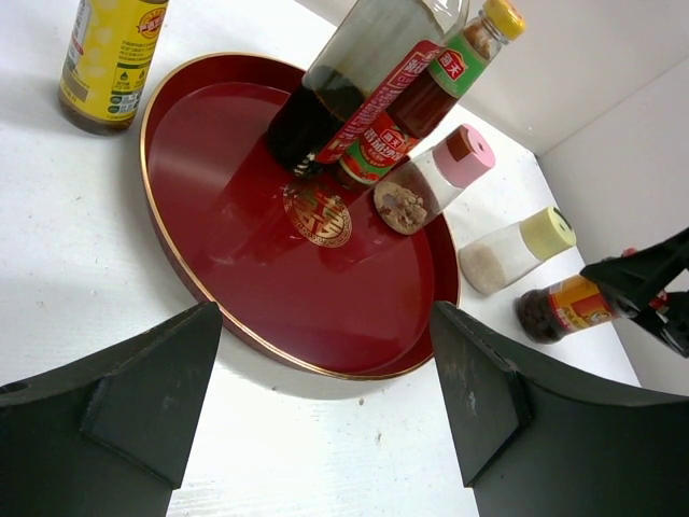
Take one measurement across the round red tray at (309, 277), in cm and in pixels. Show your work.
Physical size ≈ 27.5 cm
Opposite edges: (157, 89), (422, 363)
Size in the image = √((422 - 157)² + (363 - 89)²) = 381 px
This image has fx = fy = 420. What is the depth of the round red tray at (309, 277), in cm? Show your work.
Depth = focal length · physical size / size in the image = 420 · 27.5 / 381 = 30.3 cm
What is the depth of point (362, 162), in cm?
37.1
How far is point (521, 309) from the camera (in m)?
0.485
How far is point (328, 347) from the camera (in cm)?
30.1
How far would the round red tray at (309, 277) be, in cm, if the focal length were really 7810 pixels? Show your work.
Depth = focal length · physical size / size in the image = 7810 · 27.5 / 381 = 563.7 cm
